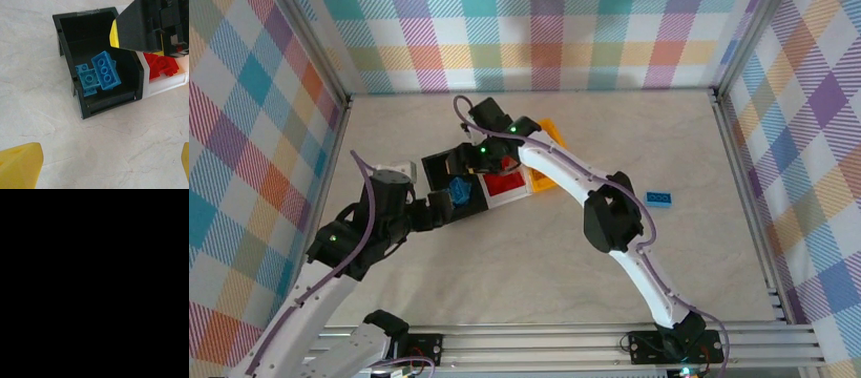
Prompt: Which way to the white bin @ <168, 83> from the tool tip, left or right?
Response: right

